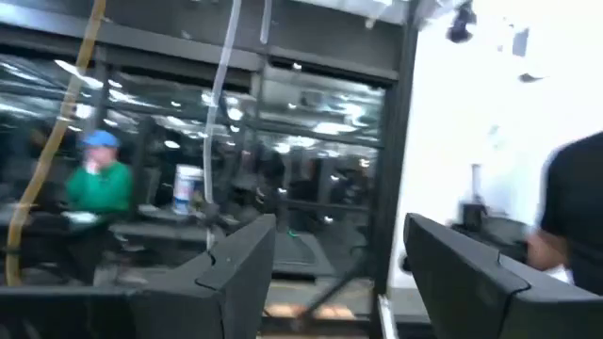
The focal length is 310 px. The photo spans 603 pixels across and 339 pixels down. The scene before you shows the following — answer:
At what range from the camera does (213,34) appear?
305.1 cm

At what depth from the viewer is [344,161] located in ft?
12.448

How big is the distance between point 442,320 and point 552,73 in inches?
159.68

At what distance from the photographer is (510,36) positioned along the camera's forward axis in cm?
325.8

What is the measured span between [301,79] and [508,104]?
2287mm

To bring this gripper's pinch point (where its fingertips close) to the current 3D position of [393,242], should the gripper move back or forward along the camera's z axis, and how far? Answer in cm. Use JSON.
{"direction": "forward", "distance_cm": 66.2}

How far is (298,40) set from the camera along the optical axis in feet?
10.710

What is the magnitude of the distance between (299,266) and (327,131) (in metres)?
2.649

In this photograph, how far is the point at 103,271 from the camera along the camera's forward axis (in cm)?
215.2

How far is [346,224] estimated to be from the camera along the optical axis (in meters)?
3.866

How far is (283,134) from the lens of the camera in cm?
369.3

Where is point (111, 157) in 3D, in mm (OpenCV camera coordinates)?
(-1498, -118, 2352)

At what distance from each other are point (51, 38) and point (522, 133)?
4788mm

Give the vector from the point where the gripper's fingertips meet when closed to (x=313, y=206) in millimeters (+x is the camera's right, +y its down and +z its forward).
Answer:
(100, 400, 3685)

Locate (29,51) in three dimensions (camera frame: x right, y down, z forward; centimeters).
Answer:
(-250.0, -110.7, 275.2)

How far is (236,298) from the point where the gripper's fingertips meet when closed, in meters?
0.049

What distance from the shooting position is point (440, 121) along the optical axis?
10.862 feet

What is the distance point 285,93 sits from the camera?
3.509 meters

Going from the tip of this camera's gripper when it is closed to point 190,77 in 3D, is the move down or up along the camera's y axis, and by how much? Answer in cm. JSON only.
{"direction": "up", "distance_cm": 98.4}

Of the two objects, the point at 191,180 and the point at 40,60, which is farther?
the point at 40,60

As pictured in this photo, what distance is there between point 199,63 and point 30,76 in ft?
4.955

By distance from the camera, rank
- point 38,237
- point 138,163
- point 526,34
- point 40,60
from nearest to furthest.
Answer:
point 138,163
point 38,237
point 40,60
point 526,34

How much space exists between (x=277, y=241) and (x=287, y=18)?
2.709 meters

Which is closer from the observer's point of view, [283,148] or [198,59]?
[198,59]

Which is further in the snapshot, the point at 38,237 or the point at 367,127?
the point at 367,127

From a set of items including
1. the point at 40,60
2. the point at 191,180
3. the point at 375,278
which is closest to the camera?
the point at 375,278

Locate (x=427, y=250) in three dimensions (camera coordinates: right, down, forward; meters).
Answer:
(0.034, 0.022, 0.085)
